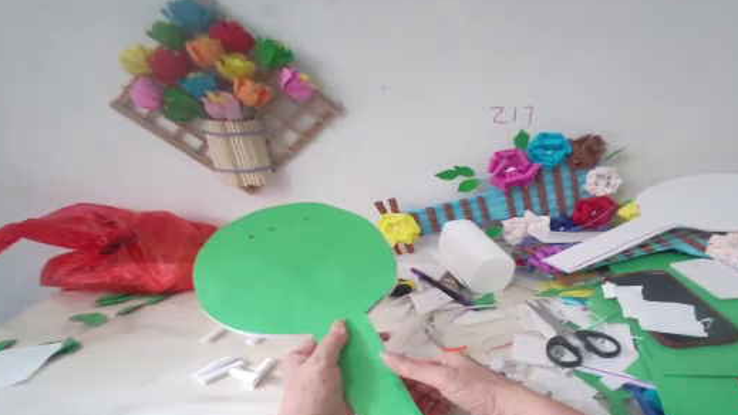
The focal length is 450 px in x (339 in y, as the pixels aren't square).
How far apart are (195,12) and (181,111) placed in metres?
0.142

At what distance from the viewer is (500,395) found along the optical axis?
267 mm

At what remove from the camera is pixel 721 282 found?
0.465m

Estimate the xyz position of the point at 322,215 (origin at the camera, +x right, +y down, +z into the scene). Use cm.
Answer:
(-4.6, 1.2, 48.2)

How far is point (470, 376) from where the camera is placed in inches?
11.09

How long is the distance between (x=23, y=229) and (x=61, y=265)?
0.257 feet

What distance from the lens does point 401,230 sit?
2.422 ft

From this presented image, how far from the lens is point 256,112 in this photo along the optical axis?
72.7cm

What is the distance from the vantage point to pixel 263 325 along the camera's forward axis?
0.384 meters

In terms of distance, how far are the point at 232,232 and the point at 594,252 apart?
440 millimetres

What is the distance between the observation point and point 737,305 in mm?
413

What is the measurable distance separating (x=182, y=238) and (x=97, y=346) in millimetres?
231

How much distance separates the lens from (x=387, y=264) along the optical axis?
1.357ft

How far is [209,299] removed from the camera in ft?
1.358

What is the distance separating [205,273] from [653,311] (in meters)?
0.457

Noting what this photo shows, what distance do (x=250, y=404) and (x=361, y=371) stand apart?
14.0cm

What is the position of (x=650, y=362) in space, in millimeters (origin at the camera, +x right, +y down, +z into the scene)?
(261, 181, 353)

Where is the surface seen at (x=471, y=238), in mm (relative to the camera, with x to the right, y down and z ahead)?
(149, 56, 654)
